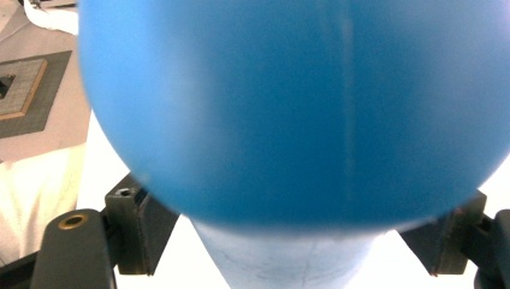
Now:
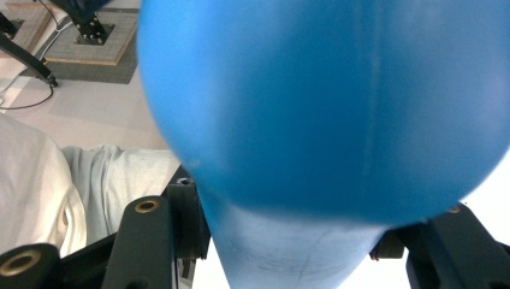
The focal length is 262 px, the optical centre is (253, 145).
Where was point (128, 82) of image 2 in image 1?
[42, 128]
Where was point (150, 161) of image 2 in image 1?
[43, 158]
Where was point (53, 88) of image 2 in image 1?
out of view
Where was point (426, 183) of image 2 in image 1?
moved
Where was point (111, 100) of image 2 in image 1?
[24, 152]
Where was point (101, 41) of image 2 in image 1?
[1, 94]
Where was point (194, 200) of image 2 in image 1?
on the gripper
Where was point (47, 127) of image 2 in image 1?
out of view
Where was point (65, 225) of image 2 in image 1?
out of view
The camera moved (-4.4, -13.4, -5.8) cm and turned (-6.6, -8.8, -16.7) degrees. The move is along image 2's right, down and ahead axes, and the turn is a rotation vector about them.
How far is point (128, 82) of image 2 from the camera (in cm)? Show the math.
Match in image 1: (42, 128)
Lens distortion: small
Corrected for the turn = (42, 128) rotated by (6.6, 8.8, 16.7) degrees = (113, 51)
Parallax in y = 51 - 82 = -31 px
Pixels from centre = 51 - 145 = -94 px
Depth = (focal length · move down - pixels from centre · move ahead) / parallax = (262 · (-13.4) - (-94) · (-5.8)) / (-31) = (-3510.8 - 545.2) / (-31) = -4056 / (-31) = 130.8 cm
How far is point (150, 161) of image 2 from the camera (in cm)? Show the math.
Match in image 1: (43, 158)
Lens distortion: small
Corrected for the turn = (43, 158) rotated by (6.6, 8.8, 16.7) degrees = (108, 78)
Parallax in y = 78 - 161 = -83 px
Pixels from centre = 78 - 145 = -67 px
Depth = (focal length · move down - pixels from centre · move ahead) / parallax = (262 · (-13.4) - (-67) · (-5.8)) / (-83) = (-3510.8 - 388.6) / (-83) = -3899.4 / (-83) = 47.0 cm
